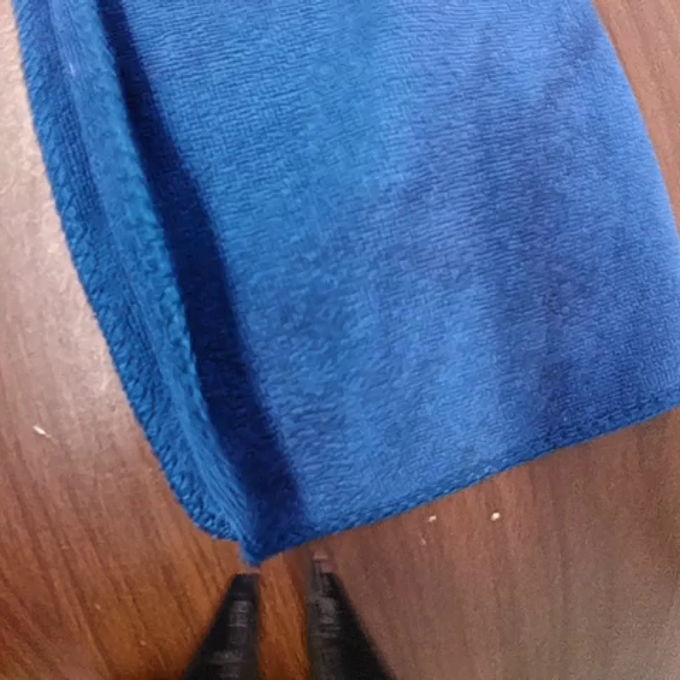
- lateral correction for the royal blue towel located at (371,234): right
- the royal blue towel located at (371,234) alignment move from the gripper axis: right: 2 cm / up: 7 cm
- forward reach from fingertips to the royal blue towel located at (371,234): 4 cm
